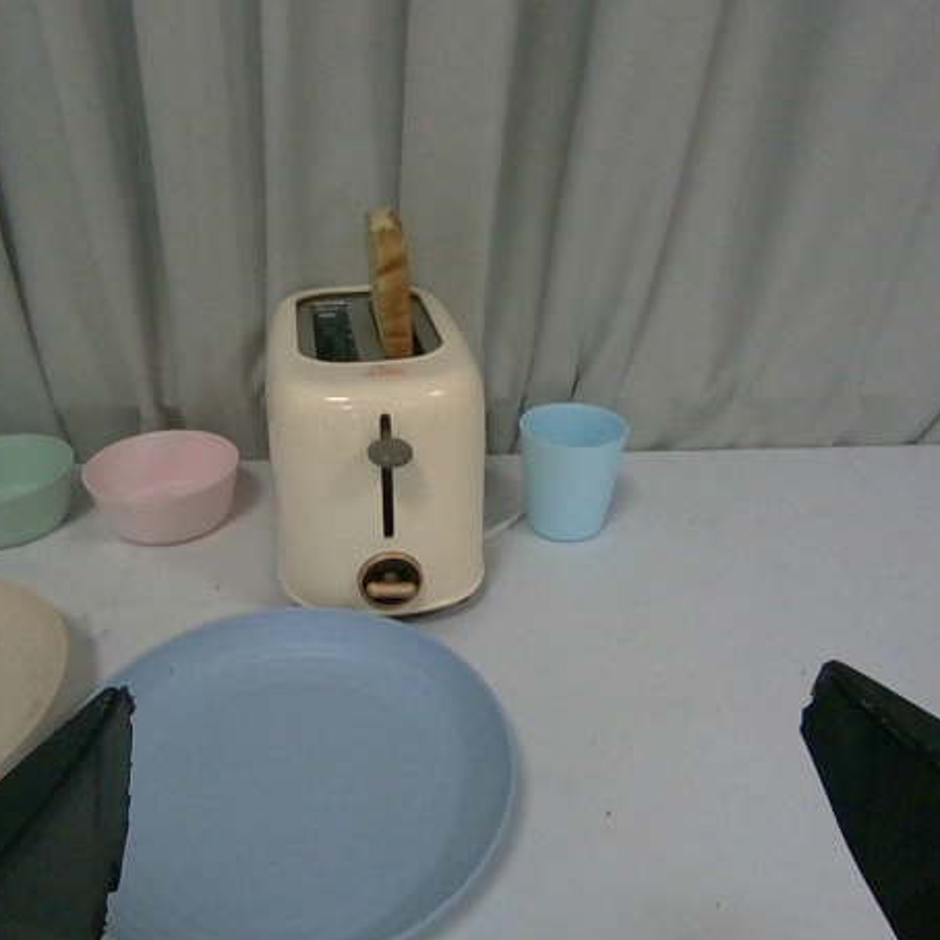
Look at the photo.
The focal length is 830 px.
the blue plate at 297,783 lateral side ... left
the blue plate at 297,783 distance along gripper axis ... 22 cm
